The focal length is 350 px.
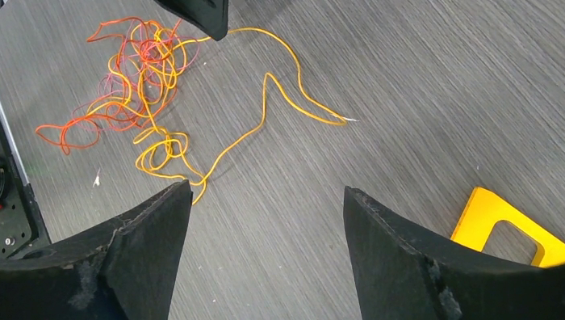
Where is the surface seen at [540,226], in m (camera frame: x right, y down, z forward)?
(0.189, 0.049, 0.260)

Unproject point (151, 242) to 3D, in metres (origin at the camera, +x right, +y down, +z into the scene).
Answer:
(-0.039, 0.024, 0.102)

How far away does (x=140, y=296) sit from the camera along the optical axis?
94mm

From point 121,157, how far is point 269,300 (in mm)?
229

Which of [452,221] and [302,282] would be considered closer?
[452,221]

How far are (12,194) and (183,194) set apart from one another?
16.68 inches

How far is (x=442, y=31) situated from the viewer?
0.291 m

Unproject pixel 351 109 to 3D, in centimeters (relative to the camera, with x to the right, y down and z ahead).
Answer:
(6.1, -4.5, 31.2)

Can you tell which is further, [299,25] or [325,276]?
[299,25]

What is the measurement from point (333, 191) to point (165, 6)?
8.03 inches

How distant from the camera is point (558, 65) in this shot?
26.3 cm

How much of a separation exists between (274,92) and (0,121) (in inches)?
15.87

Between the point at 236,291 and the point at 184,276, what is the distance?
5.9 centimetres

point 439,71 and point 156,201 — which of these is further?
point 439,71

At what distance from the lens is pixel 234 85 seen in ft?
1.155

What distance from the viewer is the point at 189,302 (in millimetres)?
351

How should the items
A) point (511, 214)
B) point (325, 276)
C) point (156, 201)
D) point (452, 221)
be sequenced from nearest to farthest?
point (156, 201) → point (511, 214) → point (452, 221) → point (325, 276)

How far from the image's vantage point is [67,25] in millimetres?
439

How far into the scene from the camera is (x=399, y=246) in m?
0.086

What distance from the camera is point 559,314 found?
4.4 cm

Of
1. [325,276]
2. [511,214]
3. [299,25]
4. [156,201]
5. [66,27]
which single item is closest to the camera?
[156,201]

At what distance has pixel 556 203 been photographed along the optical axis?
0.258 meters

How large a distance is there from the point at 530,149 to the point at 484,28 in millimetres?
102
